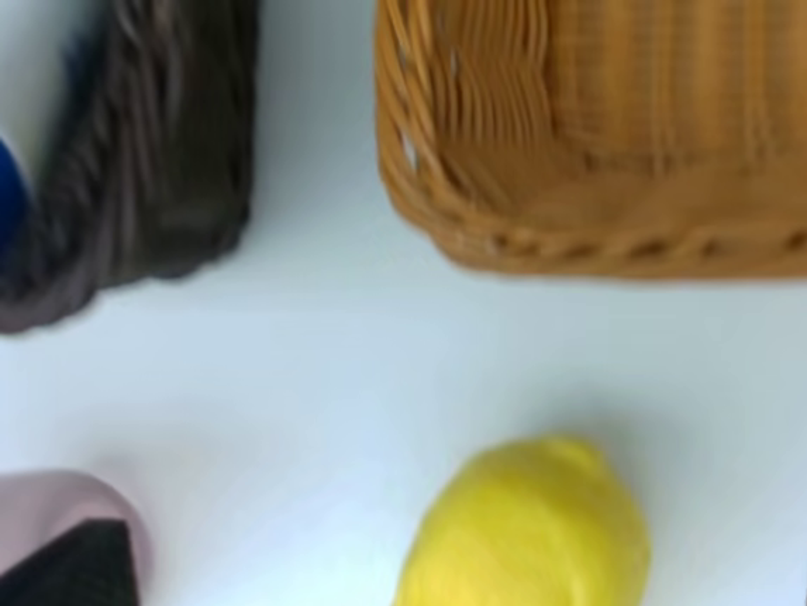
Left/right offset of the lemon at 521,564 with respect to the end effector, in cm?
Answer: right 1.1 cm
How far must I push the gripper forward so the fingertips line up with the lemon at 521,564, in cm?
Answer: 5.5 cm
